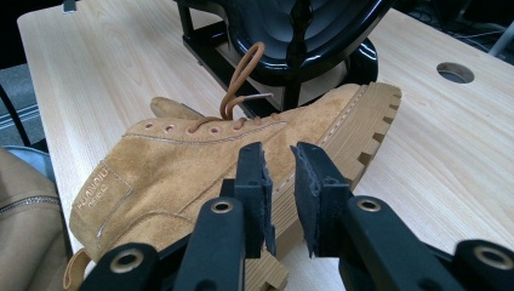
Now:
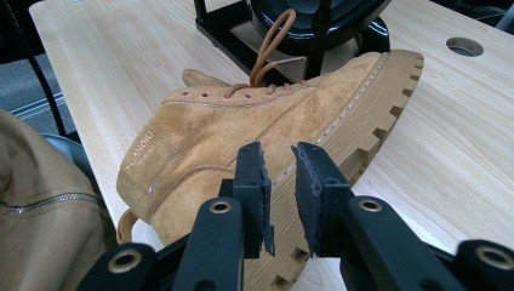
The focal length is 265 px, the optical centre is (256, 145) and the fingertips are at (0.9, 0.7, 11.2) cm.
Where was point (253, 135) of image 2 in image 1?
[213, 177]
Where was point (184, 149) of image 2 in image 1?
[139, 190]
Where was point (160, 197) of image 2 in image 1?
[110, 241]
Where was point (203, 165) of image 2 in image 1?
[155, 210]
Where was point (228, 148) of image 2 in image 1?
[184, 191]
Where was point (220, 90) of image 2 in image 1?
[185, 123]
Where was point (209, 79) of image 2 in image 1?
[177, 109]
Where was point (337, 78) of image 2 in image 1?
[309, 114]
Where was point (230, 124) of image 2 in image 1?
[192, 162]
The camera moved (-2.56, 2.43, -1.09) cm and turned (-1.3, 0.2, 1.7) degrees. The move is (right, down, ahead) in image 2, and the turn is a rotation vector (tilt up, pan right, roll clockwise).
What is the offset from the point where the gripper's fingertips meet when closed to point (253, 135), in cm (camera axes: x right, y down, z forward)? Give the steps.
In image 1: (213, 177)
Lens distortion: small
Without the rotation = (213, 177) rotated by (1.3, -0.2, -1.7) degrees = (213, 172)
Shift in x = 213 - 253 = -40 px
Pixels from centre = 213 - 256 = -43 px
Depth = (focal length * move right - pixels from centre * move ahead) / shift = (265 * (-2.56) - (-43) * (-1.09)) / (-40) = (-678.4 - 46.87) / (-40) = -725.27 / (-40) = 18.1 cm
Right of the camera = (x - centre x) * depth / focal length = (253 - 256) * 18.1 / 265 = -0.2 cm
Down from the camera = (y - centre y) * depth / focal length = (135 - 145) * 18.1 / 265 = -0.7 cm
Offset = (right, down, depth) - fingertips = (-0.2, -0.7, 18.1) - (0.9, 0.7, 11.2) = (-1.1, -1.4, 6.9) cm
Is that point where the fingertips would close? no
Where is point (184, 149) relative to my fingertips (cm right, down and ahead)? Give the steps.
In image 1: (139, 190)
Lens distortion: small
Without the rotation = (139, 190) rotated by (1.3, -0.2, -1.7) degrees = (140, 187)
Shift in x = 140 - 184 = -44 px
Pixels from centre = 140 - 256 = -116 px
Depth = (focal length * move right - pixels from centre * move ahead) / shift = (265 * (-2.56) - (-116) * (-1.09)) / (-44) = (-678.4 - 126.44) / (-44) = -804.84 / (-44) = 18.3 cm
Right of the camera = (x - centre x) * depth / focal length = (184 - 256) * 18.3 / 265 = -5.0 cm
Down from the camera = (y - centre y) * depth / focal length = (149 - 145) * 18.3 / 265 = 0.3 cm
Offset = (right, down, depth) - fingertips = (-5.0, 0.3, 18.3) - (0.9, 0.7, 11.2) = (-5.9, -0.4, 7.1) cm
Is that point where the fingertips would close? no
